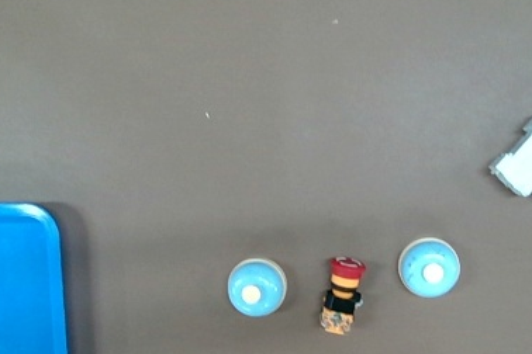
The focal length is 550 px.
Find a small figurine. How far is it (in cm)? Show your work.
Pixel: (339, 302)
Edge pixels: (337, 334), (351, 258)
Apparent span = √((351 - 337)² + (334 - 258)²) = 77 px
Real span ≈ 8.2 cm
Distance from the camera = focal length × real span / apparent span = 550 × 8.2 / 77 = 58.6 cm
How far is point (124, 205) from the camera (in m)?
0.61
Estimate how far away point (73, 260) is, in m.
0.62
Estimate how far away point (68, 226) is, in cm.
61.6
